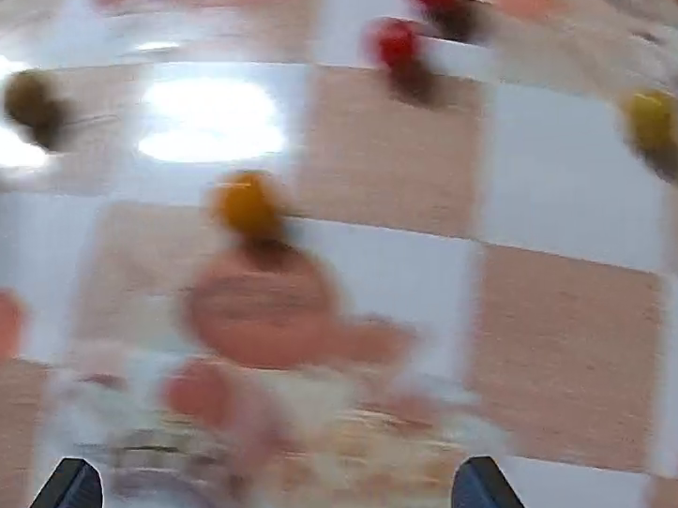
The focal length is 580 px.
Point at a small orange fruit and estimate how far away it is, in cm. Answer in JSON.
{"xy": [249, 209], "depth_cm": 17.5}
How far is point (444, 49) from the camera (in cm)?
19.3
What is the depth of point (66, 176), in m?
0.21
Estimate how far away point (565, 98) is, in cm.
17.8
